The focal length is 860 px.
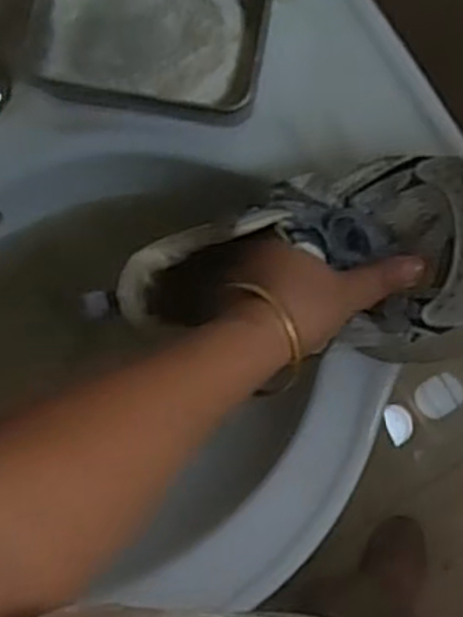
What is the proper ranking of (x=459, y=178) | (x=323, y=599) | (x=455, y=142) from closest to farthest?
(x=459, y=178)
(x=455, y=142)
(x=323, y=599)

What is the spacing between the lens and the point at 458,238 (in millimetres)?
447

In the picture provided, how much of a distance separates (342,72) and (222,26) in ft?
0.269

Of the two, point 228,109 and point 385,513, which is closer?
point 228,109

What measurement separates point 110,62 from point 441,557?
3.099 feet

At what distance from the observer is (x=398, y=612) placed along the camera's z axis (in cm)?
113.5

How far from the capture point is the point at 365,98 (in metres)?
0.574

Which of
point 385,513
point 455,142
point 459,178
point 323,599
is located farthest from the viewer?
point 385,513

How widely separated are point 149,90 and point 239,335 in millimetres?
212

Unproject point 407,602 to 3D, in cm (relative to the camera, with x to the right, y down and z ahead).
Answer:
(24.1, 40.4, 114.4)

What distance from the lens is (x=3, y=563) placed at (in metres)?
0.290

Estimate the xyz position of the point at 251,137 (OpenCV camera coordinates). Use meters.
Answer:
(0.014, -0.112, 0.582)

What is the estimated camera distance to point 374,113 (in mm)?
572

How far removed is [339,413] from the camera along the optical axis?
20.93 inches

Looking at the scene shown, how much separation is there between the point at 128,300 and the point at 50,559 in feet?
0.725

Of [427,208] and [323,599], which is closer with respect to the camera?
[427,208]

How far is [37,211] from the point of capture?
622mm

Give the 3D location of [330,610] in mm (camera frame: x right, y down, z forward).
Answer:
(128, 395, 1092)

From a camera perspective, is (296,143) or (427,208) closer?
(427,208)

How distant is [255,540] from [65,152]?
29.1 cm

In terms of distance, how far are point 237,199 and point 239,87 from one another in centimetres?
7.4

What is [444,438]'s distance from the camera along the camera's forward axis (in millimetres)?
2223

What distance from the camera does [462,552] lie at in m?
1.251
